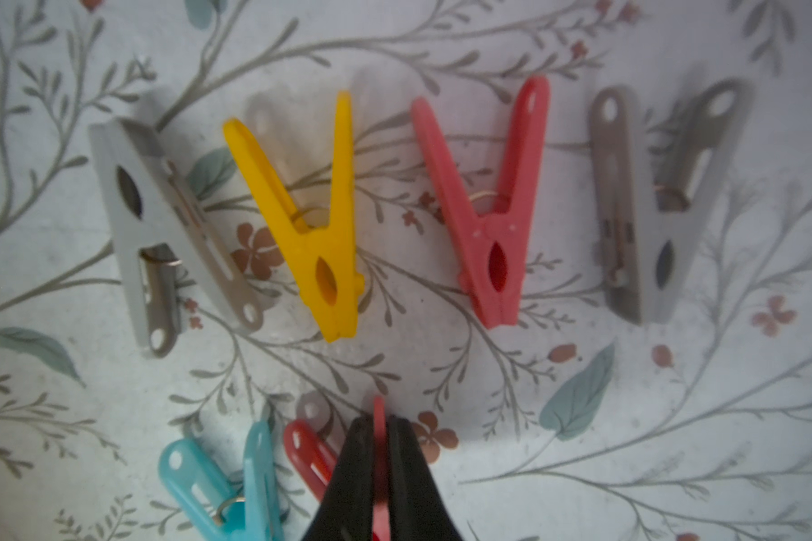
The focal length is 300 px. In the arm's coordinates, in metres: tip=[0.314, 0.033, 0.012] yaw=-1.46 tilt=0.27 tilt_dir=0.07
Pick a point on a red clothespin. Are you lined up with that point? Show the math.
Red clothespin: at (310, 451)
Going straight down, the gripper lands at: (382, 437)
Gap right in the image ≈ -0.023 m
Gap up in the image ≈ -0.005 m
Image right, in the arm's axes = (cos(yaw), sin(yaw)) = (cos(-1.46), sin(-1.46)) = (0.111, -0.994)
Image up, in the arm's axes = (-sin(yaw), cos(yaw)) = (0.994, 0.111)
Move = gap right × image right + gap up × image up = -0.023 × (0.111, -0.994) + (-0.005) × (0.994, 0.111) = (-0.008, 0.022) m
New position = tip + move = (0.314, 0.033) + (-0.008, 0.022) = (0.306, 0.055) m
Distance to move = √((-0.008)² + 0.022²) = 0.023 m
Lined up (within 0.02 m)? 0.023 ≥ 0.02, so no
